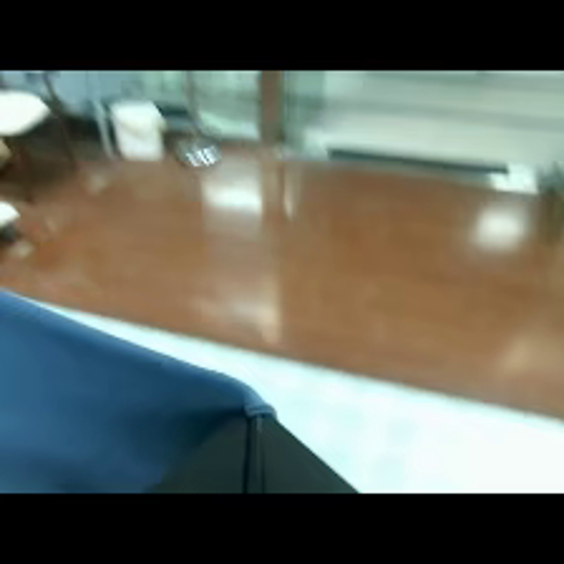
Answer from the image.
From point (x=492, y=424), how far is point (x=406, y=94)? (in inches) 48.3 inches
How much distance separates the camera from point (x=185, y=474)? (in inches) 5.5 inches
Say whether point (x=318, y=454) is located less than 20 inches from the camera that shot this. Nope
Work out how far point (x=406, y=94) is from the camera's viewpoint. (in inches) 68.2 inches
